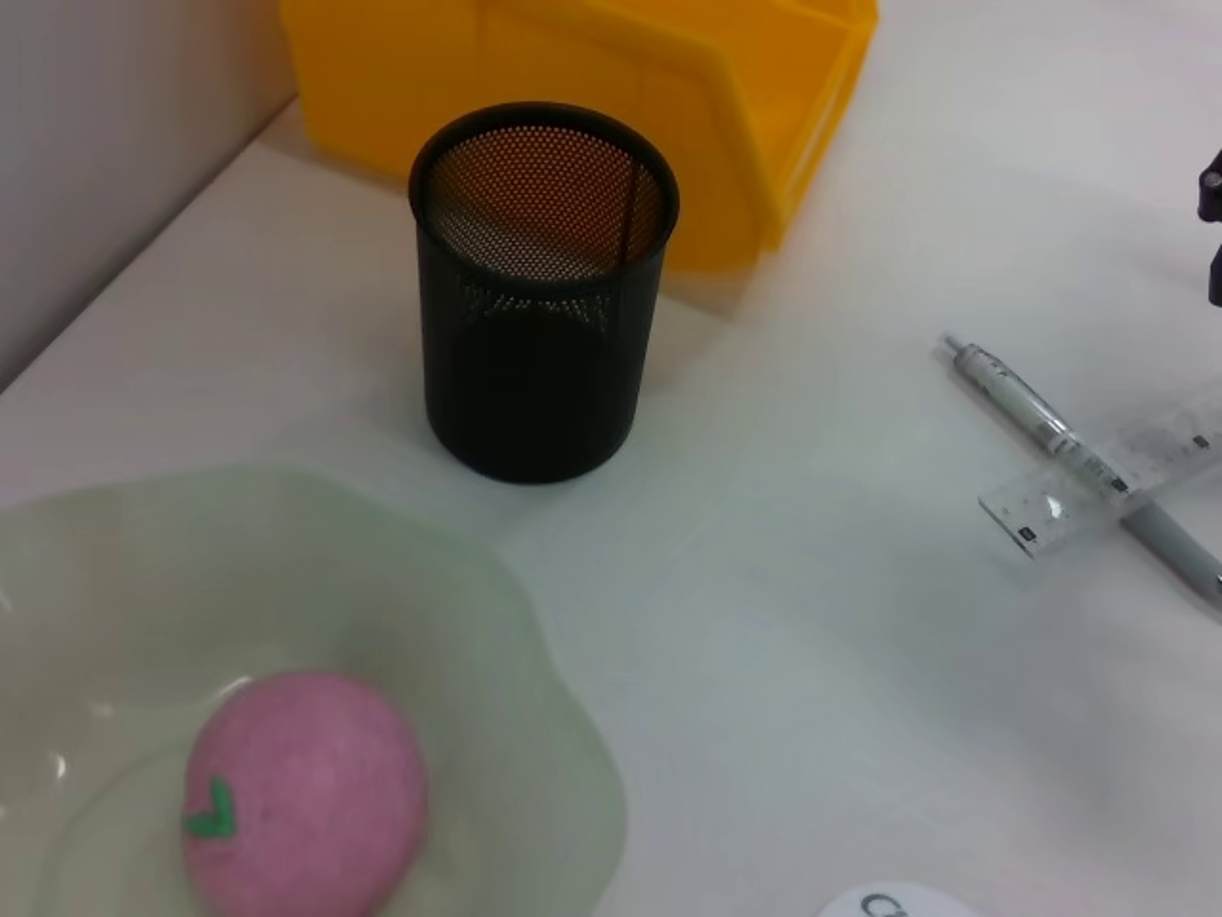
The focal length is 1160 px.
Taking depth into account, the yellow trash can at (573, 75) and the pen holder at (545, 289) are 0.118 m apart.
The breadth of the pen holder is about 0.076 m.
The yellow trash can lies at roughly 0.413 m from the camera.
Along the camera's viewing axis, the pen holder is 0.334 m out.
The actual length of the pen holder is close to 0.128 m.
